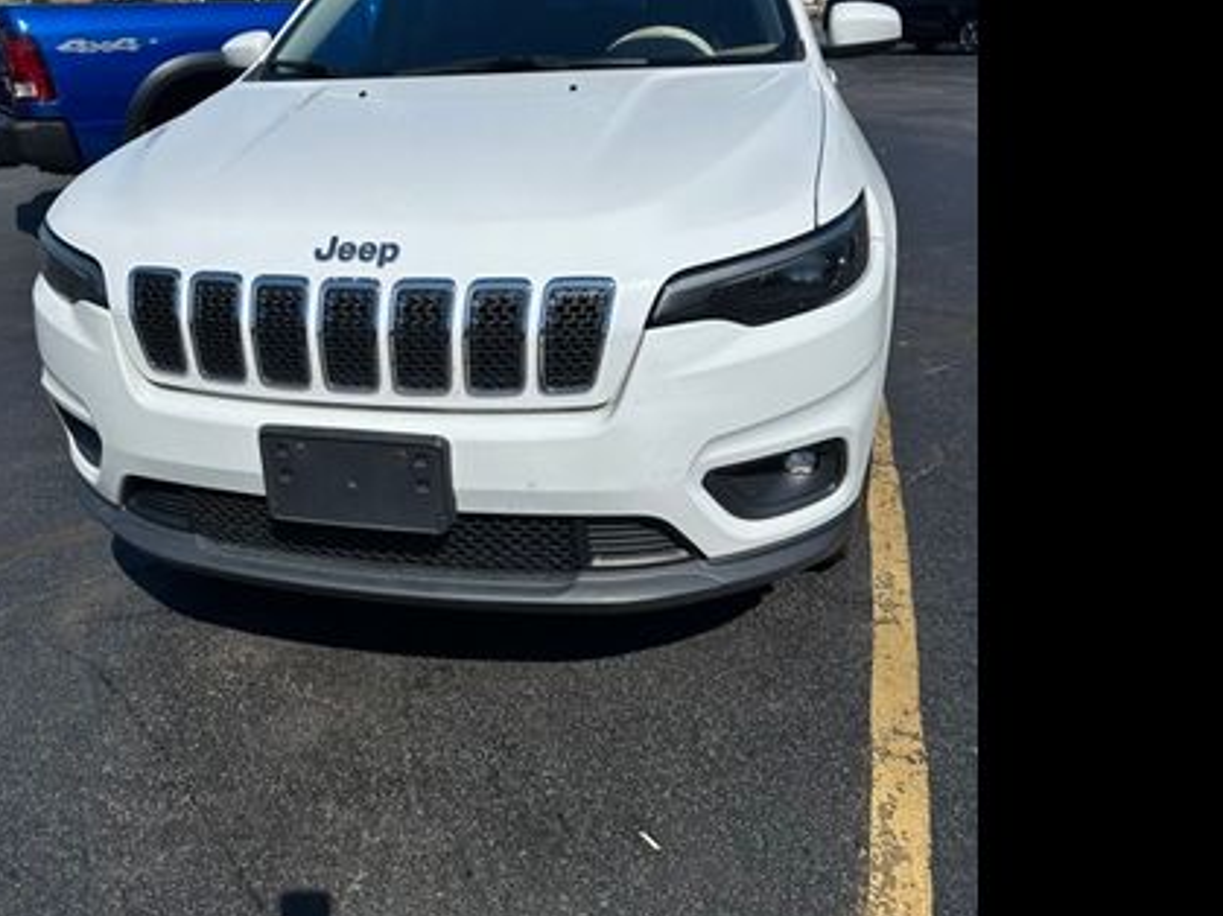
Input: What is the distance between the camera and the front bumper at (x=518, y=450), in metres? Answer in JSON.
Output: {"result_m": 2.35}
Input: How long is the black mesh grille insert at (x=410, y=549), in metres? Answer in JSON.
Output: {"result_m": 1.21}
Input: Please estimate the real-world length of the jeep hood at (x=465, y=176), taking its longest visible dimension. Measure in metres. Answer in JSON.
Output: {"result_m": 1.77}
Input: What would a ruler say the front bumper at (x=518, y=450) is, lengthwise, in metres? Answer in JSON.
Output: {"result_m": 1.63}
